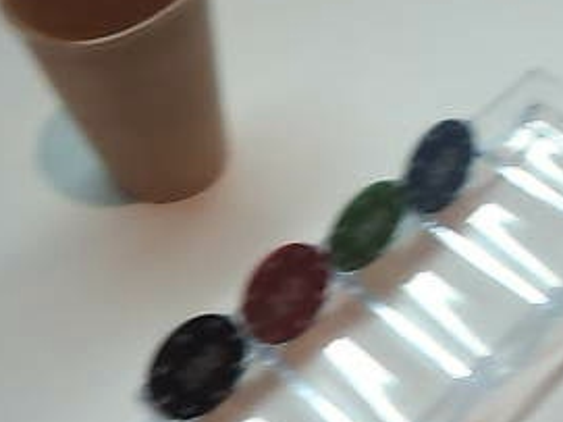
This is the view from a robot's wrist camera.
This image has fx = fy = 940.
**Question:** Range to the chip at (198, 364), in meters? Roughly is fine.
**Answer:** 0.30 meters.

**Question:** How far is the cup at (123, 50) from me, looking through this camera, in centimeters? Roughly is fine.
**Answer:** 31 centimeters.

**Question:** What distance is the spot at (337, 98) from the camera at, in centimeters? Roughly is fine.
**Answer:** 41 centimeters.

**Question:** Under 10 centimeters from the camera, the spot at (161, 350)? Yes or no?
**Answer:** No.

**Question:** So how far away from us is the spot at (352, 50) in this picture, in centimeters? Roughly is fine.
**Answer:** 43 centimeters.

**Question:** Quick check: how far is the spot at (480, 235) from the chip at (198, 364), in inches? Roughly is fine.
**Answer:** 5 inches.

